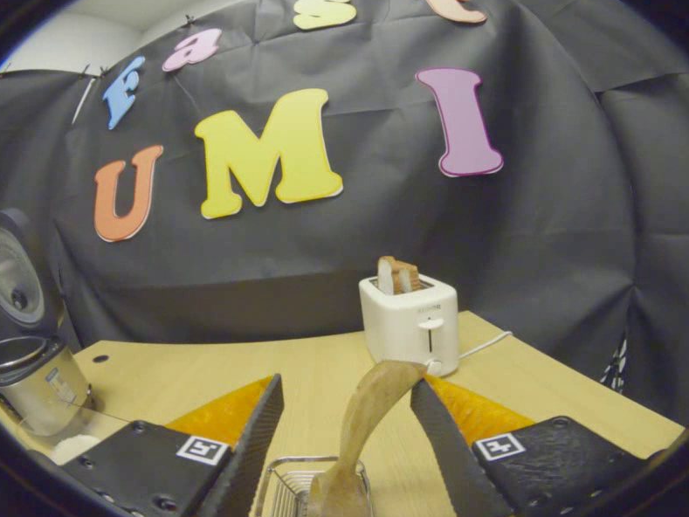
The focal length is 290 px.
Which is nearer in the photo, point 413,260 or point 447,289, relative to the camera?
point 447,289

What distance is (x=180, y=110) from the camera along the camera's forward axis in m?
0.639

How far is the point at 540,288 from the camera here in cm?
54.8

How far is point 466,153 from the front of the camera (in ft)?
1.757

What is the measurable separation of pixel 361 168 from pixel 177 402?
629 mm

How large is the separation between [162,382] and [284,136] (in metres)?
0.663

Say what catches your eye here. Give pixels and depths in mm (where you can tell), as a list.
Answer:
- wire chopstick holder (285, 507)
- toaster (410, 323): 354 mm

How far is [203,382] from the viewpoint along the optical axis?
0.456 meters

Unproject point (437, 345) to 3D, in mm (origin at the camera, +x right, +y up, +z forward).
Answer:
(126, -130, 357)

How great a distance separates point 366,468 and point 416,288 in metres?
0.310

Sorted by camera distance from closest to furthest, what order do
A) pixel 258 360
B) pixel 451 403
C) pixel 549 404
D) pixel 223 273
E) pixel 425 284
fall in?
pixel 451 403 → pixel 549 404 → pixel 425 284 → pixel 258 360 → pixel 223 273

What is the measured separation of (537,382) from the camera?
1.013ft

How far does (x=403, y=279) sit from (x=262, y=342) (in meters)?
0.400

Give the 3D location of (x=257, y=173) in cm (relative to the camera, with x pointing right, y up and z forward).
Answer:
(-19.8, 22.4, 61.4)

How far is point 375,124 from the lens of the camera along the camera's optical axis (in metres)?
0.565

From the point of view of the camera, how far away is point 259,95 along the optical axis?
601 millimetres

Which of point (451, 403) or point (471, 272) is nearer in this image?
point (451, 403)

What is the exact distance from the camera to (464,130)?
1.733ft
